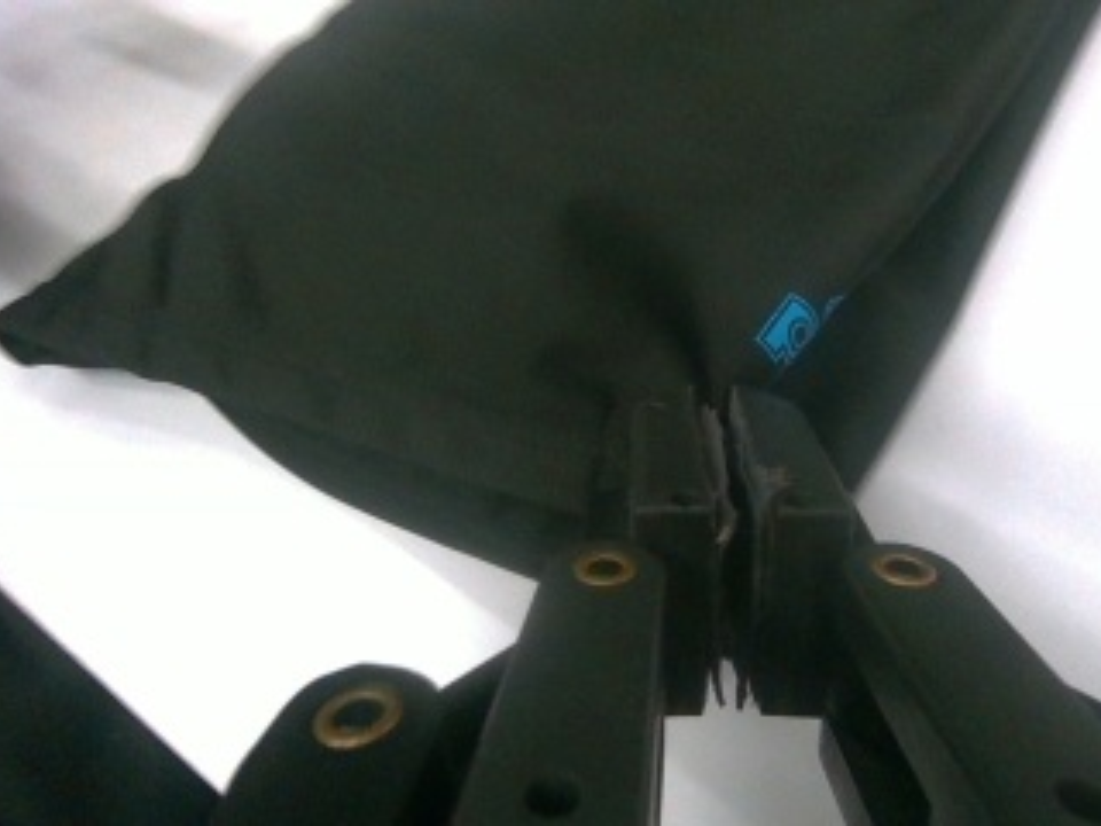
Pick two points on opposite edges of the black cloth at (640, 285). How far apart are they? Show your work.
Real size ≈ 22.7 cm
Endpoints: (46, 285), (965, 285)
Apparent size = 965 − 46 = 919 px
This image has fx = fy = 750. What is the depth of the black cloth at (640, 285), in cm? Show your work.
Depth = focal length × real size ÷ apparent size = 750 × 22.7 ÷ 919 = 18.5 cm
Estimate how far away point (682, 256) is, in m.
0.161
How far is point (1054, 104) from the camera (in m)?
0.182
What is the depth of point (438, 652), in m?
0.159
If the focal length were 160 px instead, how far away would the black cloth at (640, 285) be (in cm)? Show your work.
Depth = focal length × real size ÷ apparent size = 160 × 22.7 ÷ 919 = 4.0 cm
